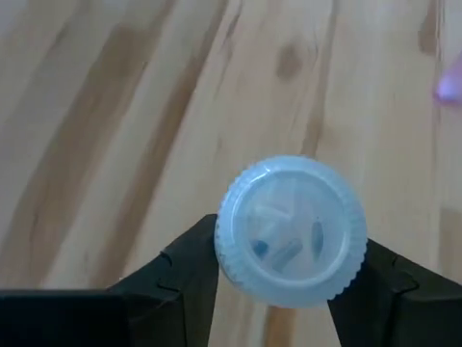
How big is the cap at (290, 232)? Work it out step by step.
Real size ≈ 3.6 cm
Edge pixels: (290, 156), (290, 306)
Size in the image = 306 − 156 = 150 px
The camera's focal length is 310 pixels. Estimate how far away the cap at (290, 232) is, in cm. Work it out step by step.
Distance from the camera = focal length × real size / size in the image = 310 × 3.6 / 150 = 7.4 cm
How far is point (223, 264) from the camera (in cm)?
7.7
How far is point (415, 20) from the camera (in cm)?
26.0
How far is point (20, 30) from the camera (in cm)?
26.0
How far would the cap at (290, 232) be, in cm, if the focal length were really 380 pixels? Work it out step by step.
Distance from the camera = focal length × real size / size in the image = 380 × 3.6 / 150 = 9.1 cm
